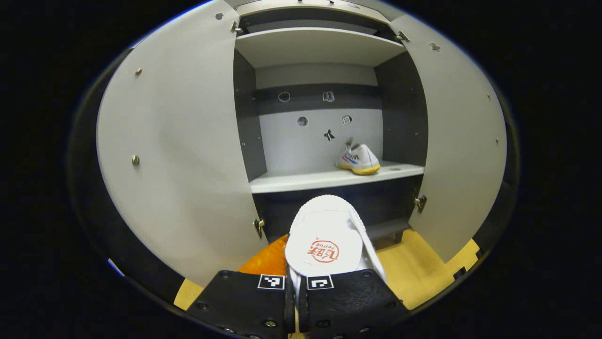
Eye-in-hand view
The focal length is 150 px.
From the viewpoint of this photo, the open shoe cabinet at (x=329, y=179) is 33 centimetres away.
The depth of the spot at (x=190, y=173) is 15 centimetres.
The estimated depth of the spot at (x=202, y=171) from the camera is 17 centimetres.
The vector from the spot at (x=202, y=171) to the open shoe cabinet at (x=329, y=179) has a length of 25 centimetres.
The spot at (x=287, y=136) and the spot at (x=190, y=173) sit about 36 centimetres from each other.
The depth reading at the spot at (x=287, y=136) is 47 centimetres.
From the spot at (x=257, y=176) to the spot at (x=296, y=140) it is 19 centimetres.
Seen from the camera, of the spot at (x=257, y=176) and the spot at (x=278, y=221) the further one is the spot at (x=278, y=221).
